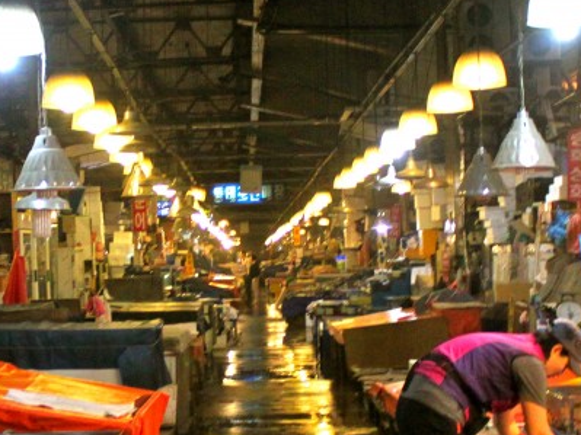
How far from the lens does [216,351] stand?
66.6 feet

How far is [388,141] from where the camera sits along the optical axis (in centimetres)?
1520

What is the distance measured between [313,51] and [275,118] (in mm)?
5530

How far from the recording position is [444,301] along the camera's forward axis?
45.2 ft

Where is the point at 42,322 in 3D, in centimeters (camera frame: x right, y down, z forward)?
(-269, 113, 1107)

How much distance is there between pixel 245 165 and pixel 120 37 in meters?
18.4

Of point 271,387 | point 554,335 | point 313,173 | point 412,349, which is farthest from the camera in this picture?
point 313,173

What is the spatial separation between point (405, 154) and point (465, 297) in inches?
141

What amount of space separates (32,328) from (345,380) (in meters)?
6.87

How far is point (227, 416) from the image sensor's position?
42.9 feet

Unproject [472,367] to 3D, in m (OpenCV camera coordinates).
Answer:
(0.97, 0.81, 5.66)

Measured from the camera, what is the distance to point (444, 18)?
40.4 ft

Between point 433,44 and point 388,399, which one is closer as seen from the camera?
point 388,399

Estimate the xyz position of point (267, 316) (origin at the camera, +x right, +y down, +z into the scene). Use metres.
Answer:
(-0.79, 3.34, 34.96)

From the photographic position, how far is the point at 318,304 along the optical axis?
64.2 feet

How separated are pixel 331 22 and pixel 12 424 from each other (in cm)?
1306

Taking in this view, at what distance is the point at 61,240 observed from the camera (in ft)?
61.8

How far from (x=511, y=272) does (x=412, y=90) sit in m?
6.59

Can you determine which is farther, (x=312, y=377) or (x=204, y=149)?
(x=204, y=149)

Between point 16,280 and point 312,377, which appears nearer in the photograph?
point 16,280

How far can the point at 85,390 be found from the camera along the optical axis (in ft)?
23.4

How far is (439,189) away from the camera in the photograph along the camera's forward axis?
1774cm

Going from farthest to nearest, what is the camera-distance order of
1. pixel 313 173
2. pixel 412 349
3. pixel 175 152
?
pixel 313 173 → pixel 175 152 → pixel 412 349
